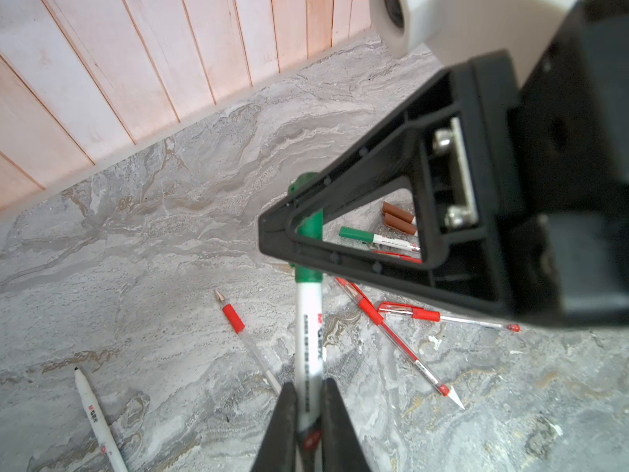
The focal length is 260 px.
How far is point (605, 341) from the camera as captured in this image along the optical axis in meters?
0.288

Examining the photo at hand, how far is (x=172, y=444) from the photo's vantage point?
0.752 feet

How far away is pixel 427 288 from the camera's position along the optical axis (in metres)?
0.074

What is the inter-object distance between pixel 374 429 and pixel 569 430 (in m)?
0.184

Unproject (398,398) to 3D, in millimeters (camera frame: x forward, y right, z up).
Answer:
(254, 81, -147)

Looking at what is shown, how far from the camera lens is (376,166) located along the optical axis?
9.5 centimetres

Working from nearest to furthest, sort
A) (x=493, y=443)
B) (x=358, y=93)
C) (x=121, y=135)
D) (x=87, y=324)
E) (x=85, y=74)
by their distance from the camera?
(x=493, y=443) → (x=87, y=324) → (x=85, y=74) → (x=121, y=135) → (x=358, y=93)

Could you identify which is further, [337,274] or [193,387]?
[193,387]

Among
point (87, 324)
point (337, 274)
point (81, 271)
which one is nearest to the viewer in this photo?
point (337, 274)

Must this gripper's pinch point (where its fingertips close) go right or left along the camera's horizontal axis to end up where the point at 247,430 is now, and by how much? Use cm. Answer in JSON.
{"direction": "left", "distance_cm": 5.8}

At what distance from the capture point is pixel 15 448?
0.223m

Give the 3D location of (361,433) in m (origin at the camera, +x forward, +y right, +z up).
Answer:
(0.240, 0.043, -0.170)

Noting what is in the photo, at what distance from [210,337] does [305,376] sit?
21.9cm

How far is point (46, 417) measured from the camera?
23.4 cm

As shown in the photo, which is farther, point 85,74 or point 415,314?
point 85,74

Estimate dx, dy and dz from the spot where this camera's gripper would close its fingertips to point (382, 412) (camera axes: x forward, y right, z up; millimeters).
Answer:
(156, 68, -103)

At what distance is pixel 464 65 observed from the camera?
78mm

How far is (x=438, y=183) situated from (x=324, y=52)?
563 mm

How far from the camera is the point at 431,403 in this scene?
253mm

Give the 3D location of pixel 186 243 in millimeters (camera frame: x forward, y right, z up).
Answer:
(322, -158, -9)

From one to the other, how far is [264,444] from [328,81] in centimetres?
51.7

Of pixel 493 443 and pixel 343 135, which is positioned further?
pixel 343 135

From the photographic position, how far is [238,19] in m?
0.417

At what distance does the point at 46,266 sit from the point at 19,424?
6.02 inches

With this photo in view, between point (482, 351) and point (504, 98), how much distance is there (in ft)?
0.914

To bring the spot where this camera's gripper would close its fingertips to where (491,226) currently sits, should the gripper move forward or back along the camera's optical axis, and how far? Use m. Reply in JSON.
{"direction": "back", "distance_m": 0.023}

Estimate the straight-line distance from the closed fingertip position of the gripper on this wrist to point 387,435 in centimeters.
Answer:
20.1
